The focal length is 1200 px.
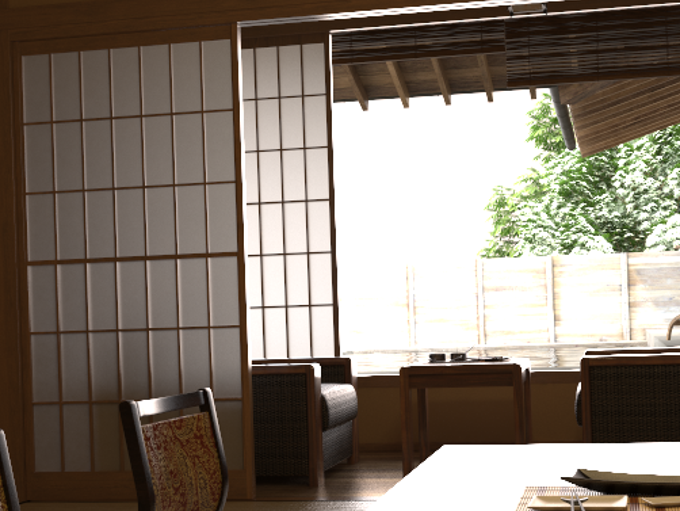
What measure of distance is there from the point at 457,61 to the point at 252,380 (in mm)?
3340

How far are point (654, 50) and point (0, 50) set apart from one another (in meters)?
3.28

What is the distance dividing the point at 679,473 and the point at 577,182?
47.7 feet

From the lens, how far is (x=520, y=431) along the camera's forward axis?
5.15m

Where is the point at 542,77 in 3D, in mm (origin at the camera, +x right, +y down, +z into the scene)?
(1076, -940, 6377)

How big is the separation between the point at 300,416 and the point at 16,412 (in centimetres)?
119

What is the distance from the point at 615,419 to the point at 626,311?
7.41 m

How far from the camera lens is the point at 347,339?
1273 centimetres

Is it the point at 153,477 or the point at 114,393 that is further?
the point at 114,393

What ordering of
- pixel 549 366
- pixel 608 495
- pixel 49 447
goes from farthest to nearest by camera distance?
pixel 49 447 → pixel 549 366 → pixel 608 495

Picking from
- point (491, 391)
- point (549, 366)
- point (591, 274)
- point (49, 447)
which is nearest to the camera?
point (491, 391)

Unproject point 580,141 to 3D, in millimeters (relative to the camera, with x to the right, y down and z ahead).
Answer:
(2094, -989, 10426)

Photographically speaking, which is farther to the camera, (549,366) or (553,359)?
(553,359)

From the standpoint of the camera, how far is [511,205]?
2071 centimetres

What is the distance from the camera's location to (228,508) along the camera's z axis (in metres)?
4.64

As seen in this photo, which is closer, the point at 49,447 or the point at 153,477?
the point at 153,477

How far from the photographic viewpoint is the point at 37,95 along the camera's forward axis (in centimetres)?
913

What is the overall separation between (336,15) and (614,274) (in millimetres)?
7875

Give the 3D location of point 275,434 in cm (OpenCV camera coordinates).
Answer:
(-28, 77, 519)

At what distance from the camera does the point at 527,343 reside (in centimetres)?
1218

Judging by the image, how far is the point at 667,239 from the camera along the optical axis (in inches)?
627

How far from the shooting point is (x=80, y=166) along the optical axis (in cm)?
899

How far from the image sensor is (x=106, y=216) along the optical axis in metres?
8.89
